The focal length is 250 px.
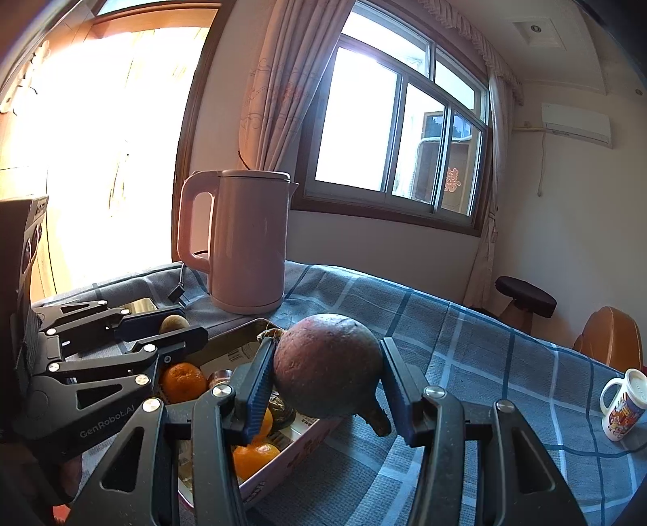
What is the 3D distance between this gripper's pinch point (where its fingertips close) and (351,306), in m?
0.293

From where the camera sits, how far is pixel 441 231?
5.599ft

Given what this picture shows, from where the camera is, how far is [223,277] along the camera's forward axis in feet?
1.242

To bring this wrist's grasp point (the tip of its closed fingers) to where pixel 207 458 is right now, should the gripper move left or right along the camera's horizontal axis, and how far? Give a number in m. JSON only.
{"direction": "left", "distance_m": 0.031}

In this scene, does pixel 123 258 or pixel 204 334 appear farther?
pixel 123 258

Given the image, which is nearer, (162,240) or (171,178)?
(171,178)

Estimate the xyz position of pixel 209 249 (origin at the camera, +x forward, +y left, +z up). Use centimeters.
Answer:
(38.1, 19.6, 5.0)

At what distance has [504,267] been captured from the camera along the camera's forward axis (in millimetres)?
2002

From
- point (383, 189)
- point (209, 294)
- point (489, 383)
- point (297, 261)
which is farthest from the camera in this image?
point (383, 189)

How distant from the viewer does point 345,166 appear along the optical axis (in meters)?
1.281

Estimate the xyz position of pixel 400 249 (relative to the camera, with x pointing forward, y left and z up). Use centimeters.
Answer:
(156.3, -47.9, 19.1)

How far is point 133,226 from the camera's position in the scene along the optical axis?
851 mm

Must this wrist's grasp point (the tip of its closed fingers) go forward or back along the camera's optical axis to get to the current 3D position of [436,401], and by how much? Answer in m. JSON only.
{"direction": "back", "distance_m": 0.062}

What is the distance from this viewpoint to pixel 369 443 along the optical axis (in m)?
0.198

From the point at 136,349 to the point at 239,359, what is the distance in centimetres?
18.3

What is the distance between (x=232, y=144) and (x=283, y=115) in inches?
9.76

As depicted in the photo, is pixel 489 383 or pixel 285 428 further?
pixel 489 383

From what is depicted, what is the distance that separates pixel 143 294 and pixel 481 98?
2.831 metres

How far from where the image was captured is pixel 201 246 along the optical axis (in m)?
1.007

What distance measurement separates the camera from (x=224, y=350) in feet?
0.874

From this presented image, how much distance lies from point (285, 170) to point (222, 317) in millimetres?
859

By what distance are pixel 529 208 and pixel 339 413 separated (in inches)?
103.26

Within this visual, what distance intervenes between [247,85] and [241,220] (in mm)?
868

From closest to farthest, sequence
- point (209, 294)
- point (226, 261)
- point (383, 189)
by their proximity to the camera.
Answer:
point (226, 261), point (209, 294), point (383, 189)

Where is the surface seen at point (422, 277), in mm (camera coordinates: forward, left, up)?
(1780, -723, 8)

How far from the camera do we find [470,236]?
1.931 m

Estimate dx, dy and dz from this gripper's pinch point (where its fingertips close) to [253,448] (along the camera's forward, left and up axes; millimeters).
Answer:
(18, 55, -89)
